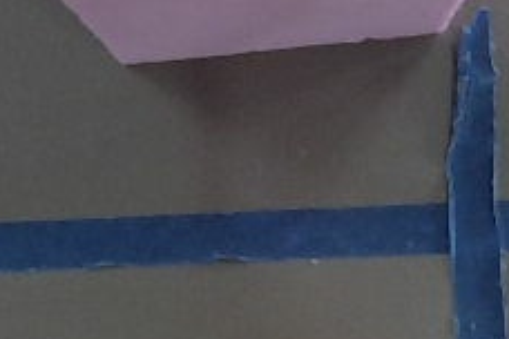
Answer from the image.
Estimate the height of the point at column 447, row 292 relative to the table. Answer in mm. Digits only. 0
